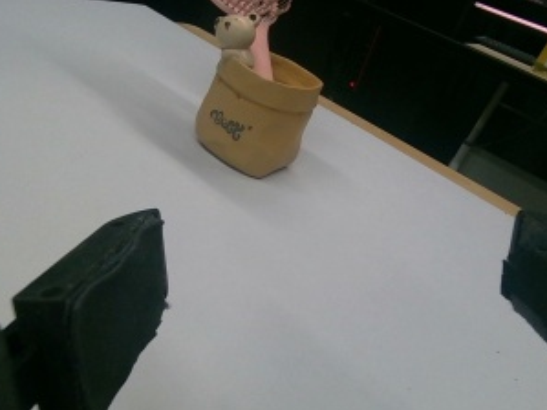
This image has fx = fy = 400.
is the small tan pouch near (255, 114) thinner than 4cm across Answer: no
